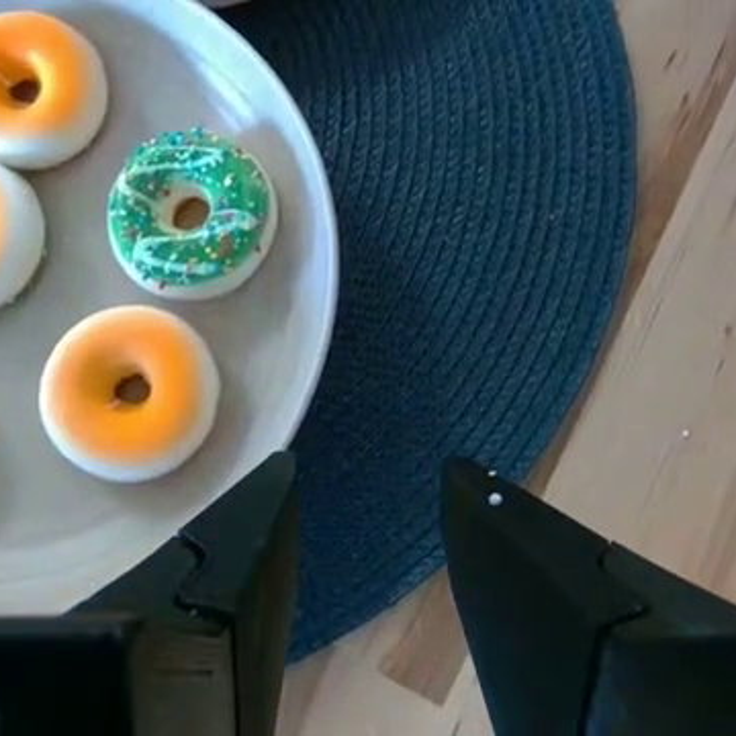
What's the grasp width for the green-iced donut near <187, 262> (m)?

Something like 0.05 m.

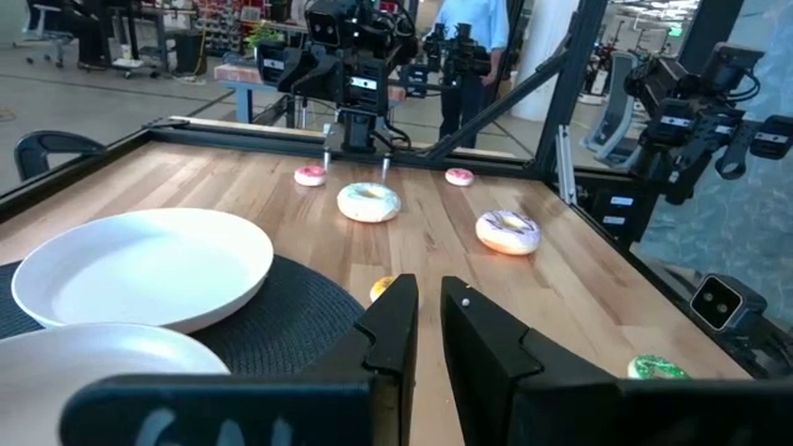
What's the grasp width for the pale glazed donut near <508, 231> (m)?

Something like 0.08 m.

